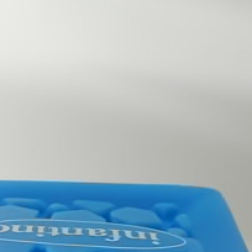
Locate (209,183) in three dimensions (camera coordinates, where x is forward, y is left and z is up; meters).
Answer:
(0.256, -0.034, -0.023)

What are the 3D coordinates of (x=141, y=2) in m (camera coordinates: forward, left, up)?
(0.239, -0.006, 0.046)

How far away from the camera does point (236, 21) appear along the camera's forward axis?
243mm

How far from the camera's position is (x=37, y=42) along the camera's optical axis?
0.240 metres

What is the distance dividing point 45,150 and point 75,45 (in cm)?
4.3

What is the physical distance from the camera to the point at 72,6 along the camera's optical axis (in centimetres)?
23.8

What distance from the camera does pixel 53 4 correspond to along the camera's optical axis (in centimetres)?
23.7

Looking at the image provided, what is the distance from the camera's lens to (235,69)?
24.7cm

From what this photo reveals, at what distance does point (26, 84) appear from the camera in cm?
24.3

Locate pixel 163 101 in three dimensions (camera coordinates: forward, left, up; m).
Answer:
(0.248, -0.015, 0.009)

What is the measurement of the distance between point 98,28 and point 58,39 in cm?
1.5

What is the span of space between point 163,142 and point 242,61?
43mm

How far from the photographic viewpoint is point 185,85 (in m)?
0.247

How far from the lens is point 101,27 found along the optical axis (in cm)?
24.0

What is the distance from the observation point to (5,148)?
0.812ft
